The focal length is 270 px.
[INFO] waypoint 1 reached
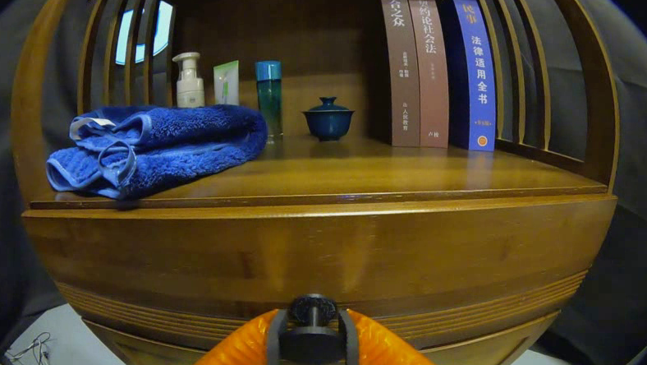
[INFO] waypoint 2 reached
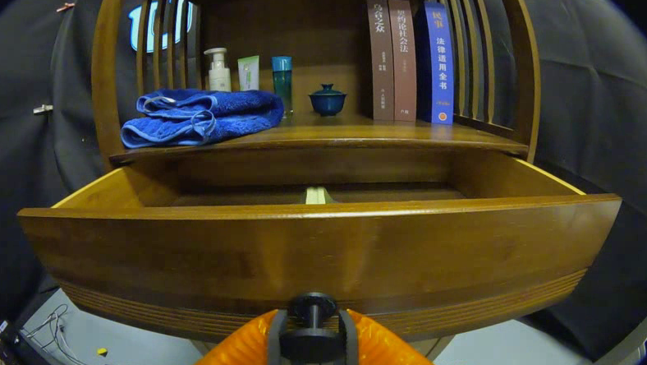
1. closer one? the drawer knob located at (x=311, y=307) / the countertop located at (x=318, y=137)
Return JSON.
{"result": "drawer knob"}
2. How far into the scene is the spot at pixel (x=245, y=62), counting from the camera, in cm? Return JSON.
{"result_cm": 48}
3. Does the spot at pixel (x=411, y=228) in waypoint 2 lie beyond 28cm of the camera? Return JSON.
{"result": false}
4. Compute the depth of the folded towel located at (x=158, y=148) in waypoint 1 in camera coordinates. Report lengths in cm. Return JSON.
{"result_cm": 17}
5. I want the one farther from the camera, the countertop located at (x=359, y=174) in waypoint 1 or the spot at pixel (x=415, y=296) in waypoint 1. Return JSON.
{"result": "countertop located at (x=359, y=174) in waypoint 1"}
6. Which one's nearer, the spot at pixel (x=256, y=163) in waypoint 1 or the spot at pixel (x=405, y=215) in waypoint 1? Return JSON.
{"result": "spot at pixel (x=405, y=215) in waypoint 1"}
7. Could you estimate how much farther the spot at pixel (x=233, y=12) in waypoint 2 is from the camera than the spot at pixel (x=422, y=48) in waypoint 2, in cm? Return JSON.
{"result_cm": 11}
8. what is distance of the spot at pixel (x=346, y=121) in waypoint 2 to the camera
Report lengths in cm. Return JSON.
{"result_cm": 41}
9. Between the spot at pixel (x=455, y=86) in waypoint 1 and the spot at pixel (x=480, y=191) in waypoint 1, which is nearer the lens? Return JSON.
{"result": "spot at pixel (x=480, y=191) in waypoint 1"}
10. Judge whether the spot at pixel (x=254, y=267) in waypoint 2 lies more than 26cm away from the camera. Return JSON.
{"result": false}
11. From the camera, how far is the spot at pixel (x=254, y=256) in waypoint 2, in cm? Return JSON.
{"result_cm": 14}
